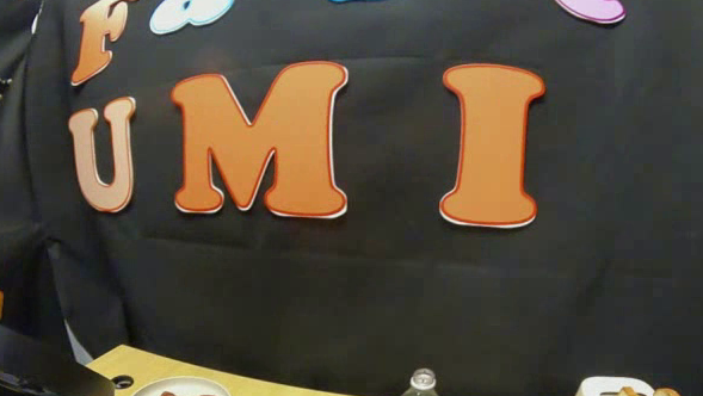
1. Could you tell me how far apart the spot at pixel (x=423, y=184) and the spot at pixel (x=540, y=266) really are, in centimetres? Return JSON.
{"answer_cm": 24.1}
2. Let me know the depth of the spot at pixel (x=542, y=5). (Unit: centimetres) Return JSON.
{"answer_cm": 53.0}
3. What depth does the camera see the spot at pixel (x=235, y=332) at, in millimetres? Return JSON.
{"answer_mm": 690}
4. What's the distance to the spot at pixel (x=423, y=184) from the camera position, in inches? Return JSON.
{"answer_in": 23.2}
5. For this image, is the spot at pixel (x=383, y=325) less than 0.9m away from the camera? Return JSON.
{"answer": true}
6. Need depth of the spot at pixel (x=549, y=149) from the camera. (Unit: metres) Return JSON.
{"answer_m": 0.543}
